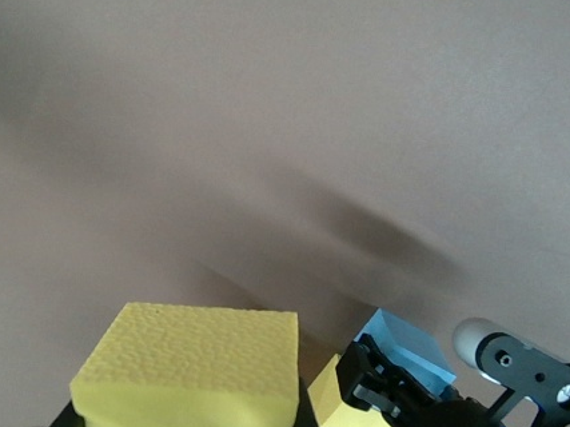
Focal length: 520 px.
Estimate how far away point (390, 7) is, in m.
0.362
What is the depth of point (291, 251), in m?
0.443
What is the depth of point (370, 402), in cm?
32.4
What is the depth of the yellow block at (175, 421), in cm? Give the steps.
Real size ~ 5.2 cm
Opposite edges: (87, 421), (293, 421)
Apparent size = 293 - 87 = 206 px
Distance from the camera = focal length * real size / apparent size = 520 * 5.2 / 206 = 13.1 cm
